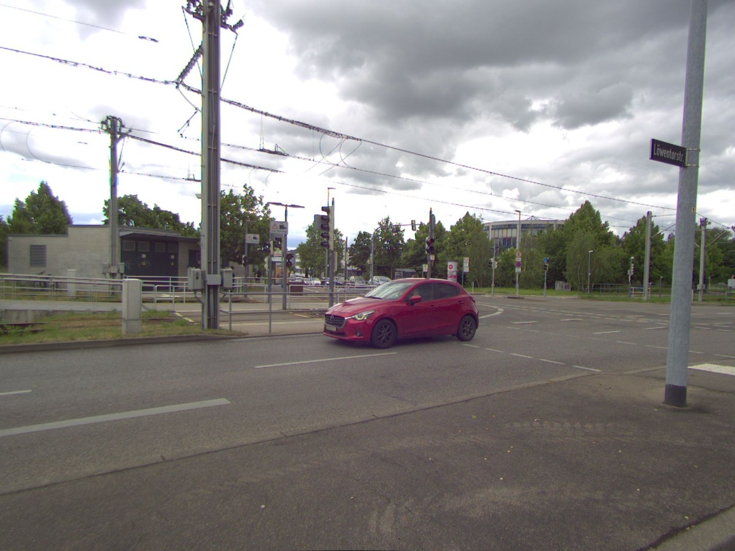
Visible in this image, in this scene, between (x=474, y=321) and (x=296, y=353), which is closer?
(x=296, y=353)

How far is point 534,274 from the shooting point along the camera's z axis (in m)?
55.5

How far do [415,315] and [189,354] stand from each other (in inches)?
192

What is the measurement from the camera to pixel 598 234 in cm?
6569

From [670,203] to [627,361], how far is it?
4093mm

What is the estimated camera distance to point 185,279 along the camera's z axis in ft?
35.7

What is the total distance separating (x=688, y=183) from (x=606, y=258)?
2342 inches

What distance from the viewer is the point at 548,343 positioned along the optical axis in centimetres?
1033

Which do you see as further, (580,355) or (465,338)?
(465,338)

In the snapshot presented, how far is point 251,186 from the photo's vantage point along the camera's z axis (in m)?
33.3

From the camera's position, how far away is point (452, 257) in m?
65.7

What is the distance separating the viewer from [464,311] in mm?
11052

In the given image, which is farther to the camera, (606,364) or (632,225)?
(632,225)

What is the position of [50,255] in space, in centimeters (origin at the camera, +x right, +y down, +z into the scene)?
(-1958, -117, 2734)

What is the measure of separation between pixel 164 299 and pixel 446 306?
1368cm

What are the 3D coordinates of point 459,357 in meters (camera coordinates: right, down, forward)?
(1.63, 1.42, 8.12)

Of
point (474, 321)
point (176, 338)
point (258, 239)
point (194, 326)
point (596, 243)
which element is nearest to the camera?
point (176, 338)

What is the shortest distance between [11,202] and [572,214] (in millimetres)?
69409

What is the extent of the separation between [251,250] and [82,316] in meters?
20.9

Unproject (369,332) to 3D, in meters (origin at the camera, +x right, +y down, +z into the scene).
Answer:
(0.03, 1.21, 10.02)

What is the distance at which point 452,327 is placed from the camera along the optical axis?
10.8 metres

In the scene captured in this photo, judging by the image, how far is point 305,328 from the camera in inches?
462

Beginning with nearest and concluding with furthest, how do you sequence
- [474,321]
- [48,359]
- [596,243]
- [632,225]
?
[48,359] → [474,321] → [596,243] → [632,225]
